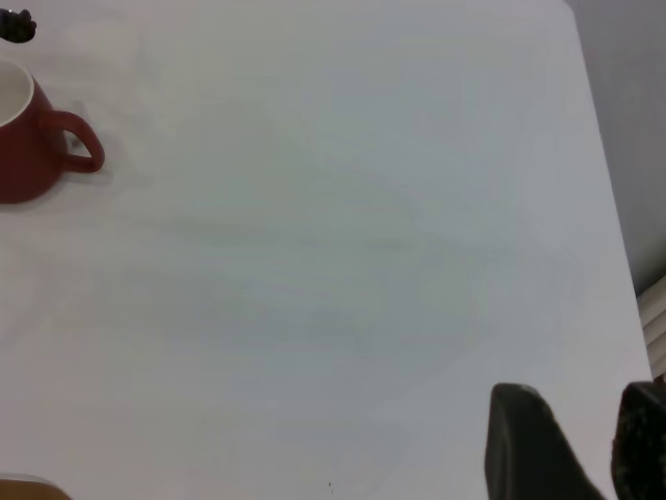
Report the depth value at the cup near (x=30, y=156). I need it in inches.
Estimated at 19.1 in.
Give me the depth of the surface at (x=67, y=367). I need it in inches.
Looks like 18.3 in.
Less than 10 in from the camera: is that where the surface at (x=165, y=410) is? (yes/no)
No.
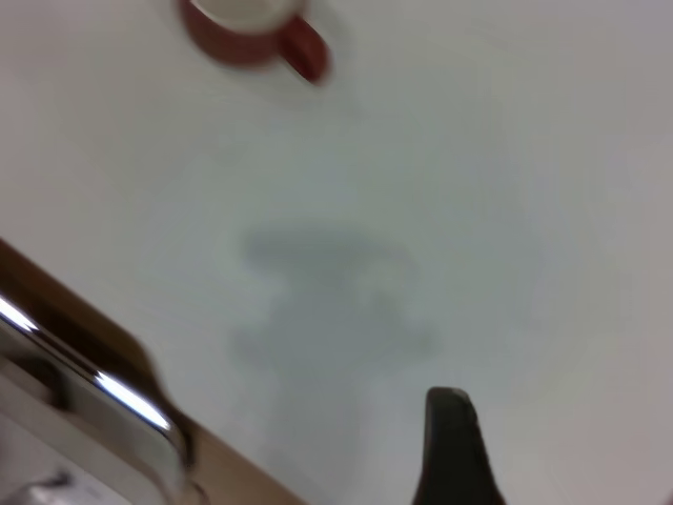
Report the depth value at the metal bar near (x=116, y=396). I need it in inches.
Estimated at 19.5 in.
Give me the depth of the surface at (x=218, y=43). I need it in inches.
Looks like 18.7 in.
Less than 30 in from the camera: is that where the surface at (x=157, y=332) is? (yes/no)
Yes.
